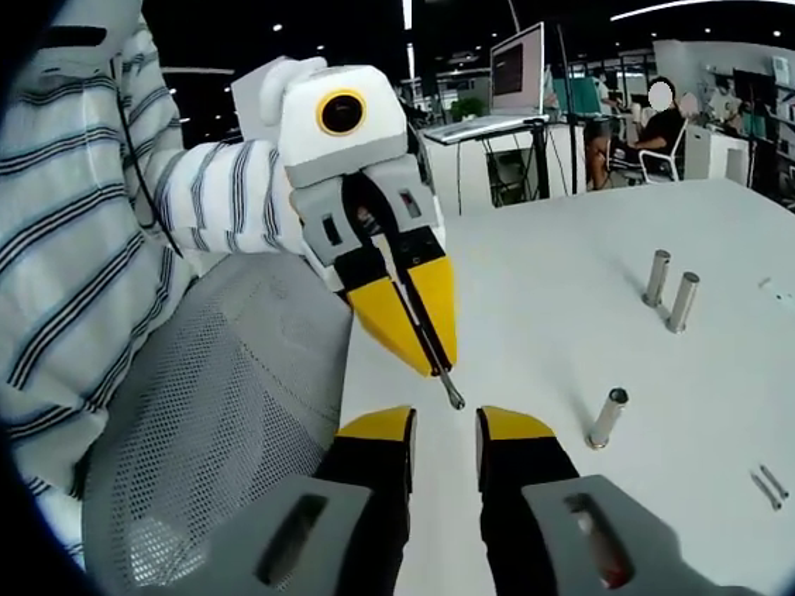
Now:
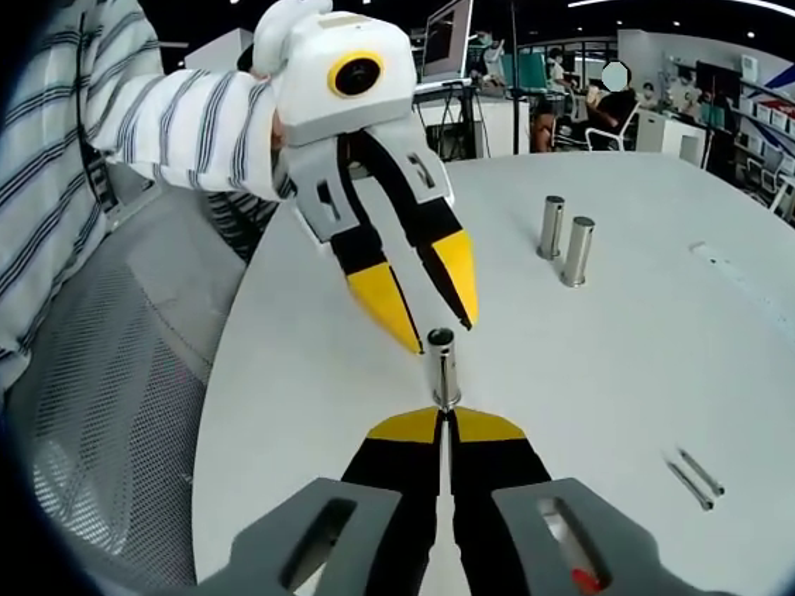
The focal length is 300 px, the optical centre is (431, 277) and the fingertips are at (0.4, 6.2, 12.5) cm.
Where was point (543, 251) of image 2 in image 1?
[649, 299]
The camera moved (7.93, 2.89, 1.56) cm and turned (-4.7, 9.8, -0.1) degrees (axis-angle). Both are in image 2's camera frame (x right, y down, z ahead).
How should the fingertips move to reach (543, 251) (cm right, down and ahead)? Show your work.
Match in image 1: (649, 299)
Lens distortion: too large to triangulate
Estimated depth ~ 30.2 cm
Right of the camera ~ 11.9 cm
Down from the camera ~ -2.8 cm
Offset = (right, down, depth) - fingertips = (11.9, -2.8, 30.2) - (0.4, 6.2, 12.5) = (11.5, -9.0, 17.7) cm
Would the fingertips close on that exact spot? no
